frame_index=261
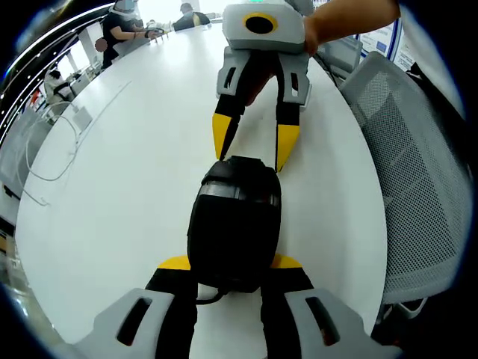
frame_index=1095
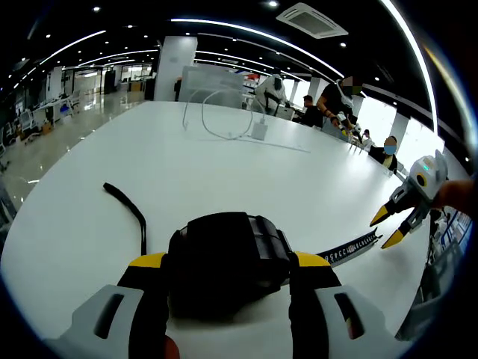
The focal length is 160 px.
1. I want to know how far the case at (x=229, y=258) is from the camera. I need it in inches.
2.9
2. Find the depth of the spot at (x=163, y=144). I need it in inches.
13.6
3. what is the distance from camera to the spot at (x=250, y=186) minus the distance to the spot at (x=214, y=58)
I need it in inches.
-188.2
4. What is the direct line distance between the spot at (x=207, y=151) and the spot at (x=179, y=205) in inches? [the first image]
2.9
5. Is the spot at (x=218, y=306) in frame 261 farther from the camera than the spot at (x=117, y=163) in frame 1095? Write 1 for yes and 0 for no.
0
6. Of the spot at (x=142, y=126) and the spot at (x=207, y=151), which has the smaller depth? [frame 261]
spot at (x=207, y=151)
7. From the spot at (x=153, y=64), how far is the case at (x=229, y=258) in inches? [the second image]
238.5
